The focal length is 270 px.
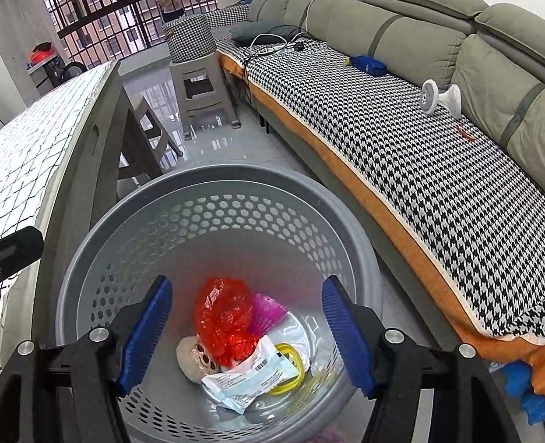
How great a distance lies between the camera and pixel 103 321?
21.4 cm

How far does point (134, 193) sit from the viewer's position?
9.61 inches

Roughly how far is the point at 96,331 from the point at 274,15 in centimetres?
235.9

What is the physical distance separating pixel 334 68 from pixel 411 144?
0.589 meters

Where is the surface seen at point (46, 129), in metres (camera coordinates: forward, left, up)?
(0.396, 0.473, 0.198)

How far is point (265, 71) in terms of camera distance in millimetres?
1038

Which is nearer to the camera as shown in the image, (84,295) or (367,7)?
(84,295)

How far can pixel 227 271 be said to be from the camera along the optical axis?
35.2 cm

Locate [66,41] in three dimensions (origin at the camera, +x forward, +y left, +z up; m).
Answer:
(2.212, 2.712, 2.476)

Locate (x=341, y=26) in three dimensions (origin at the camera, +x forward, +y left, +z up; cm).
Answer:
(113.1, -39.7, 103.2)

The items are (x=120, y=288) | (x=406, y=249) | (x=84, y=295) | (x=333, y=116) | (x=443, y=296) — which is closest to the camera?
(x=84, y=295)

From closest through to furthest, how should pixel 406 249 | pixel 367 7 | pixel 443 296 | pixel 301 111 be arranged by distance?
pixel 443 296 < pixel 406 249 < pixel 301 111 < pixel 367 7

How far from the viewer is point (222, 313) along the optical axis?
33.4 centimetres

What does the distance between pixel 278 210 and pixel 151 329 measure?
0.640 feet

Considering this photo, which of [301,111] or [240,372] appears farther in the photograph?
[301,111]

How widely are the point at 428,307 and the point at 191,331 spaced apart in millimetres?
569

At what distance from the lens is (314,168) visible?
103.7 cm

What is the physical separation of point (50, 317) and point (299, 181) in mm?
258

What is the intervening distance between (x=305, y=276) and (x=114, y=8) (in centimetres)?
405.0

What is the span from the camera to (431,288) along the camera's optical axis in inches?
20.24

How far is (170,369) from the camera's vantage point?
314 mm

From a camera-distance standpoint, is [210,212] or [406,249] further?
[406,249]

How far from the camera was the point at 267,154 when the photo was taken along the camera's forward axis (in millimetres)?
1402
